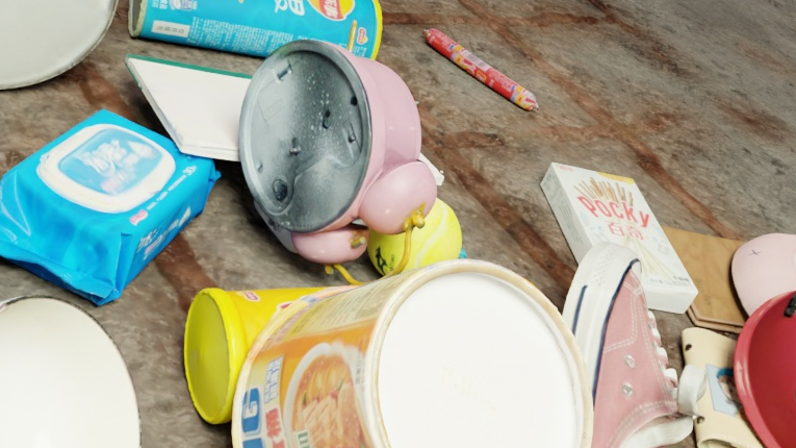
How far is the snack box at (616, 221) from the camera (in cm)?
79.7
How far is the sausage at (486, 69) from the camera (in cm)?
97.6
